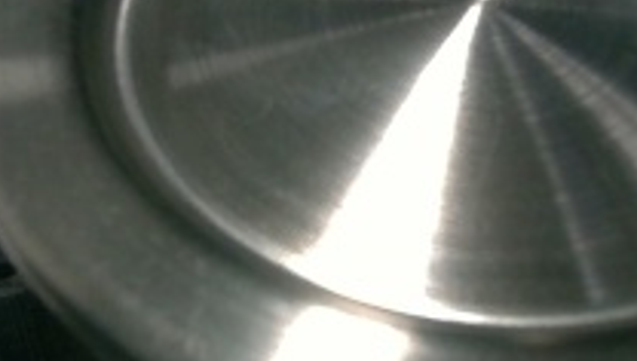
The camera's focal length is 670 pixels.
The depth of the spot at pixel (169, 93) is 77 millimeters.
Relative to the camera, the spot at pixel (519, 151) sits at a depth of 69 millimeters.
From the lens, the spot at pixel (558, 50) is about 74 millimeters away.
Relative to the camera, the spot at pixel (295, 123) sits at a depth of 74 millimeters.
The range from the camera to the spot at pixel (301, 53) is 79 millimeters.
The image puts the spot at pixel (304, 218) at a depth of 67 millimeters.
